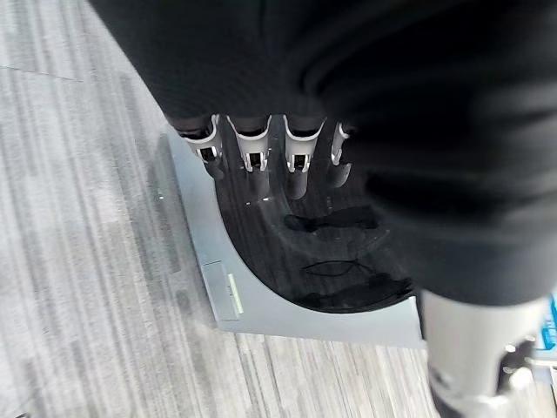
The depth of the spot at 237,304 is 611mm.
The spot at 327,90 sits 64mm from the camera.
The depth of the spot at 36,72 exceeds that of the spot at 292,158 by 379mm.
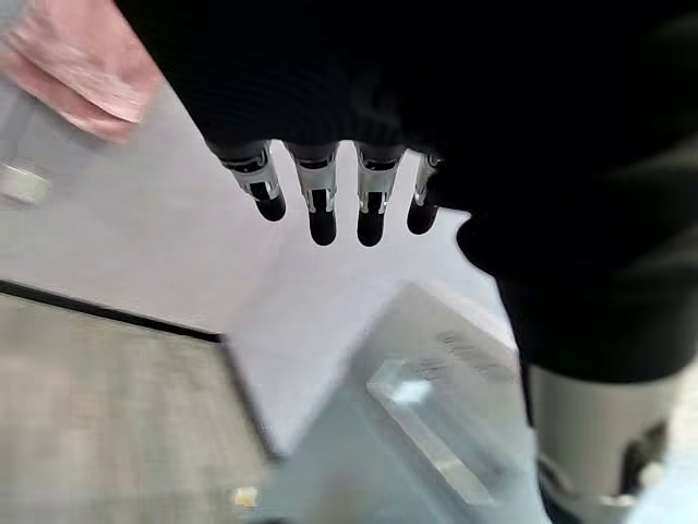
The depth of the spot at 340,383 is 330mm.
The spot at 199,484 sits 859mm from the camera.
